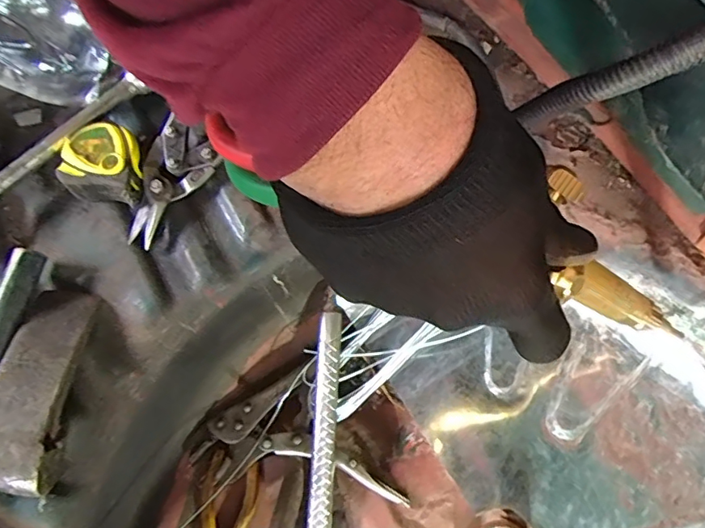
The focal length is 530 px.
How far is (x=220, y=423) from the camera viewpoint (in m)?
0.53

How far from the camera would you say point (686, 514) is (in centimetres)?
48.0

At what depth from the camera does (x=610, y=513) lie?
1.571 feet

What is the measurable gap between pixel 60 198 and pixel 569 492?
1.790ft

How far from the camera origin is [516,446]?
501mm

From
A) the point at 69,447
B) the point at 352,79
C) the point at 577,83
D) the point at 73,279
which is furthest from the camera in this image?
the point at 73,279

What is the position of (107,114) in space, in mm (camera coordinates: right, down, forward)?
(-230, -141, 501)

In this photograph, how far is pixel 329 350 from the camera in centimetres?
51.3

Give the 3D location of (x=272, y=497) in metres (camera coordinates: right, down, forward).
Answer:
(-0.078, 0.230, 0.523)

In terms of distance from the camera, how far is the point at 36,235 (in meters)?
0.48

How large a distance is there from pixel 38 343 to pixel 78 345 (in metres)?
0.03

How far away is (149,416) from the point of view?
0.46 m

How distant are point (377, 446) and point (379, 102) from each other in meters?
0.44

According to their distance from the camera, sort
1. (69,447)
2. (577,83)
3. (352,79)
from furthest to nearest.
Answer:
1. (69,447)
2. (577,83)
3. (352,79)

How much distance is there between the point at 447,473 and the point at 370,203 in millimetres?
405

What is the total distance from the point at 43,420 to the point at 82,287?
0.12m

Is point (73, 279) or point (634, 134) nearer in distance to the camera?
point (634, 134)

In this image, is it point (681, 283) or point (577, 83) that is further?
point (681, 283)

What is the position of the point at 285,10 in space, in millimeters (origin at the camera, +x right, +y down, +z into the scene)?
(-18, -69, 145)

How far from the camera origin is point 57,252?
474 mm

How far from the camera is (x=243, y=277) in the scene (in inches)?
18.52

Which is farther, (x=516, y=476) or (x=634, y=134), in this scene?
(x=516, y=476)

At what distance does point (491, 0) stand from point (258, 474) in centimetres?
51.9
